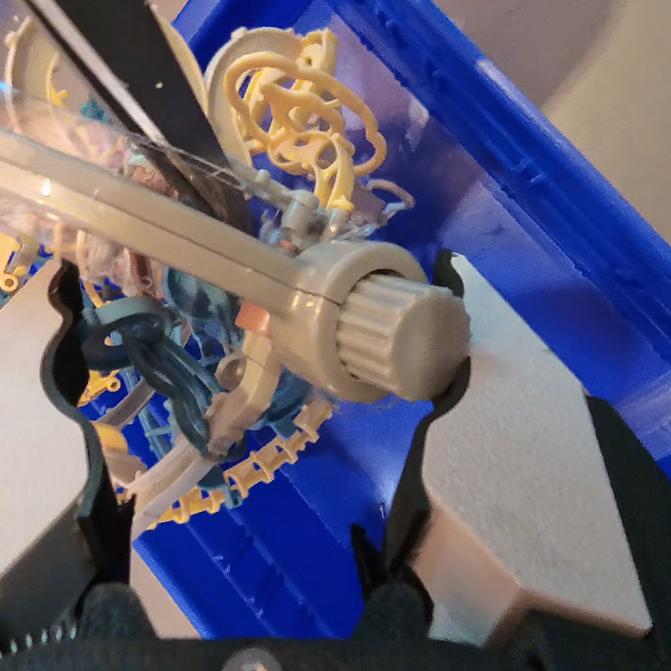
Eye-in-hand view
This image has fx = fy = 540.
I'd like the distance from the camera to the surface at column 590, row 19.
0.229 metres.

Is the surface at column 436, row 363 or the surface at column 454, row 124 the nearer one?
The surface at column 436, row 363.

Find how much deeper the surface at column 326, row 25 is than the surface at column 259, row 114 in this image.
0.092 metres.

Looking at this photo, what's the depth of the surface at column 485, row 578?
0.067 metres.

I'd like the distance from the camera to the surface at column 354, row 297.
0.092 metres.

